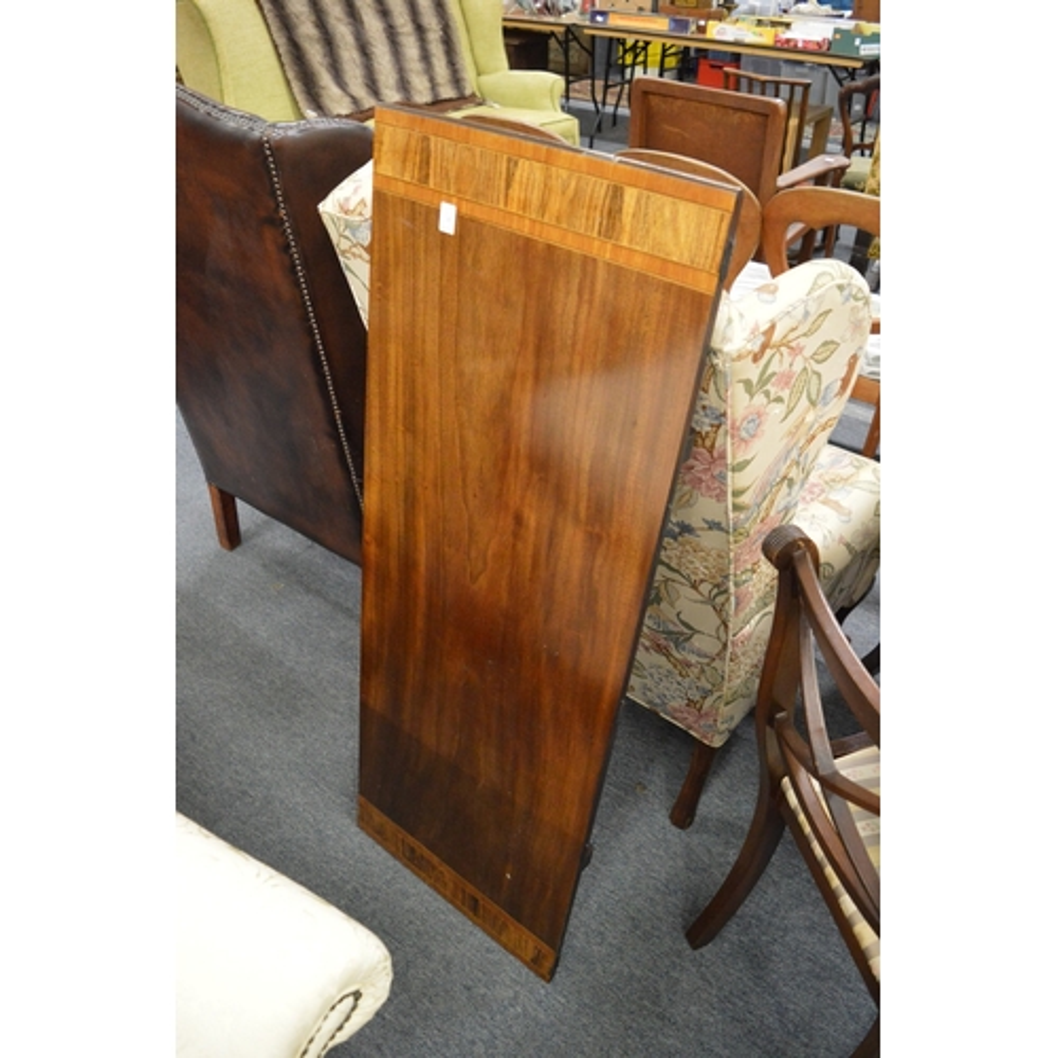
the brown leather armchair at (269, 318) depth: 2.59 meters
spatial distance the brown leather armchair at (269, 318) to the cream upholstered seat at (758, 494): 1.05 meters
distance from camera to the cream upholstered seat at (758, 494): 2.13 meters
farther of the surface at (233, 293) and the surface at (489, 644): The surface at (233, 293)
estimated depth of the surface at (445, 860): 2.51 meters
depth at the surface at (324, 405): 2.66 meters
